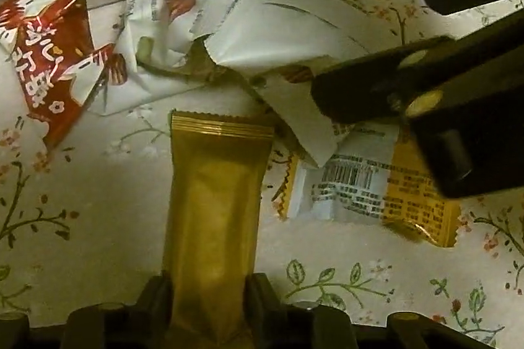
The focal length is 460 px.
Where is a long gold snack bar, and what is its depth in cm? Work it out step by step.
Pixel: (215, 218)
Edges: (165, 242), (256, 248)
Apparent size = √((256 - 165)² + (248 - 242)²) = 91 px
Actual size ≈ 3.3 cm
Distance from the camera = focal length · actual size / apparent size = 460 · 3.3 / 91 = 16.7 cm
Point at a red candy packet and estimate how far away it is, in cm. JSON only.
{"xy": [51, 57], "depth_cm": 16.7}
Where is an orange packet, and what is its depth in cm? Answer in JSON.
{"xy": [385, 190], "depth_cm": 17.2}
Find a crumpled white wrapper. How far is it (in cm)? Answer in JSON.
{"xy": [261, 26], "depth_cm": 14.9}
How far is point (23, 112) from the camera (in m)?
0.190
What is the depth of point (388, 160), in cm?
17.5
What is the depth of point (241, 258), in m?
0.158
